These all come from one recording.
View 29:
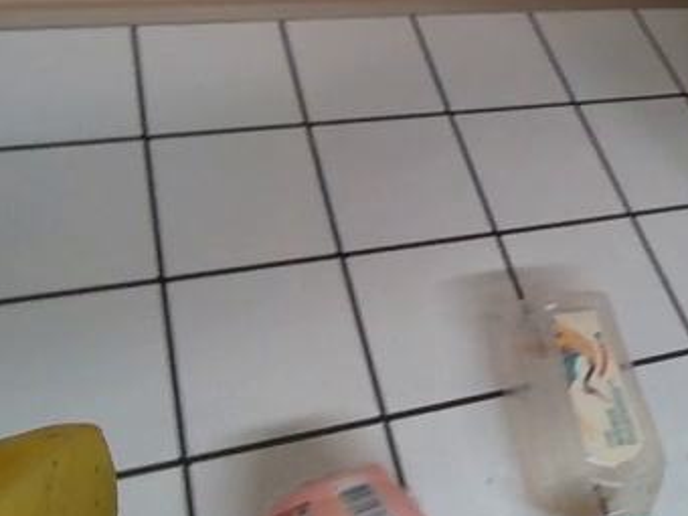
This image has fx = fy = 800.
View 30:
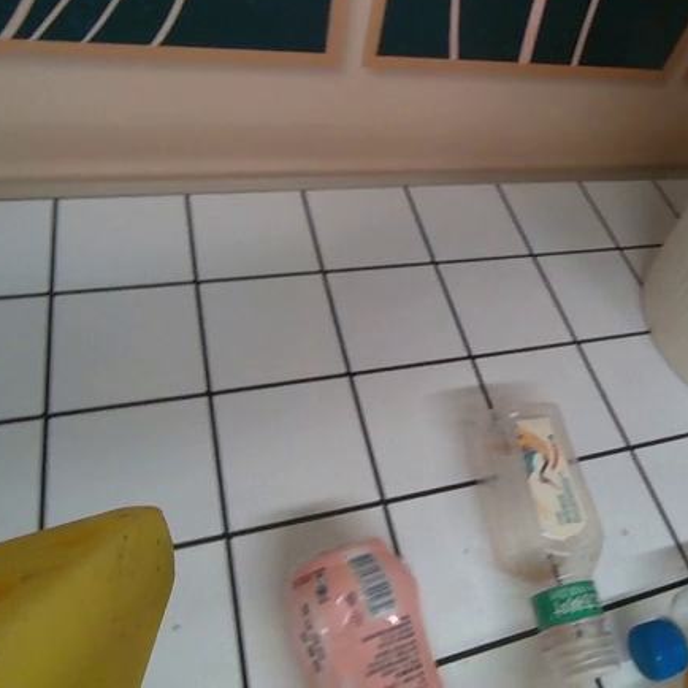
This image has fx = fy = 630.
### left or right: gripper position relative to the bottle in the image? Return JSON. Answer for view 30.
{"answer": "left"}

